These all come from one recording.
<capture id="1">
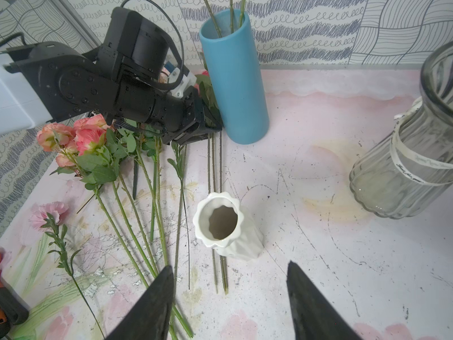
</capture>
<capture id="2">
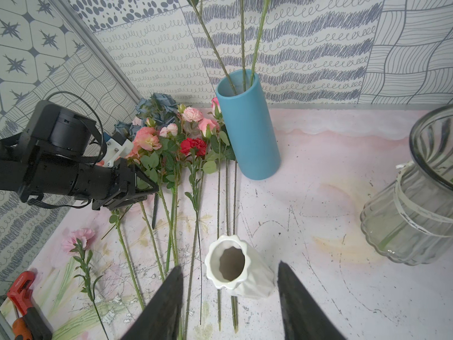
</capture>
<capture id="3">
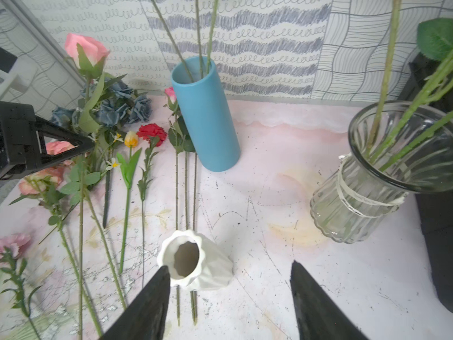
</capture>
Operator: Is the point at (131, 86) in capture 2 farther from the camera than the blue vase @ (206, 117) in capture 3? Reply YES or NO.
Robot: YES
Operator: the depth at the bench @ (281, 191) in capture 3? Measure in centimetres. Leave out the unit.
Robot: 39.6
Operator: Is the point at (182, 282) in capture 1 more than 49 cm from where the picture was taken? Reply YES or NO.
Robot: NO
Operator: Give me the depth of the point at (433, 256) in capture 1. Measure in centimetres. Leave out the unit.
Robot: 26.8
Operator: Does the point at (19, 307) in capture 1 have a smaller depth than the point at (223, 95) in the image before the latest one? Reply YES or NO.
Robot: NO
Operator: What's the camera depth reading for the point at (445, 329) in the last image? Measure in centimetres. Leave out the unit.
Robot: 26.4
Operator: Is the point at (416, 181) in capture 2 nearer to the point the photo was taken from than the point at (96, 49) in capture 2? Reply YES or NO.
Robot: YES
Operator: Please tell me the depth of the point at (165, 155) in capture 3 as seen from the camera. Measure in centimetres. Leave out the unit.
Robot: 49.5
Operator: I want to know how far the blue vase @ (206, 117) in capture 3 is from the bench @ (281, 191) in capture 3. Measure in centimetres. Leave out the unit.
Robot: 21.1
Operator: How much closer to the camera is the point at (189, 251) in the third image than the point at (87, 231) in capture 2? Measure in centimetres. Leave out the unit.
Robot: 28.1
